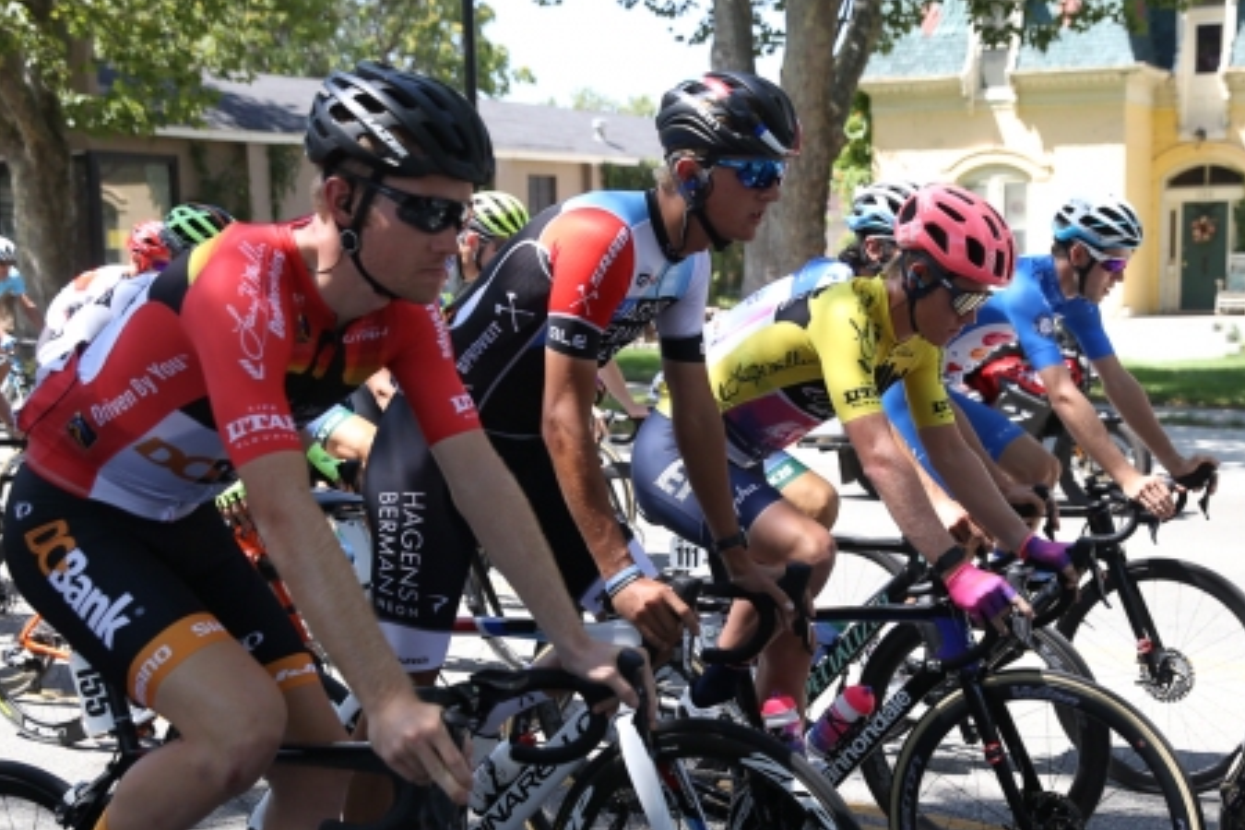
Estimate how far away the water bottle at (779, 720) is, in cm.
478.1
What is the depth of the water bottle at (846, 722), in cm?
496.9
